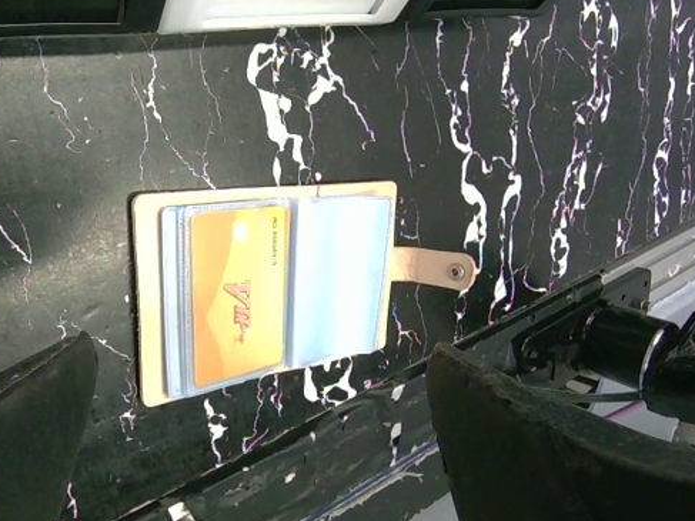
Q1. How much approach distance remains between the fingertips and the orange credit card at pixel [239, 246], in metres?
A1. 0.105 metres.

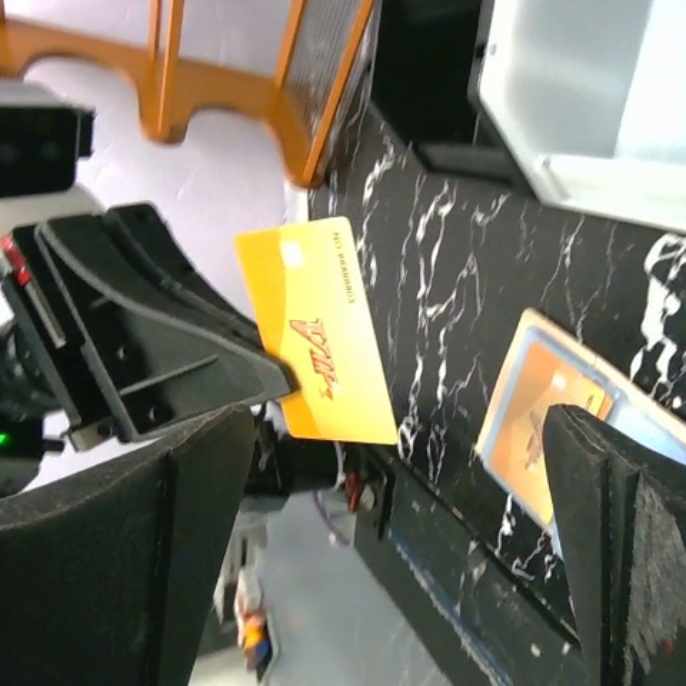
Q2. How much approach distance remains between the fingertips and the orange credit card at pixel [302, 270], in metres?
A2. 0.068 metres.

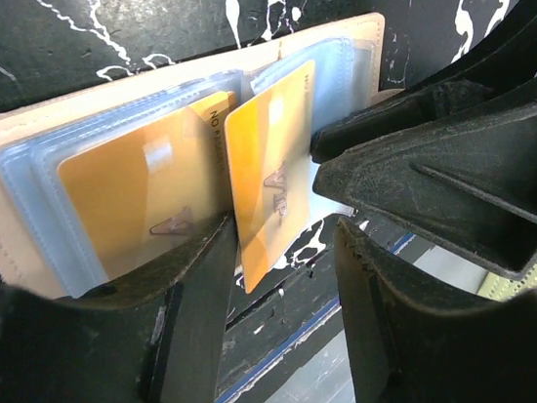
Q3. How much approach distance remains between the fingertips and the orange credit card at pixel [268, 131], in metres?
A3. 0.019 metres.

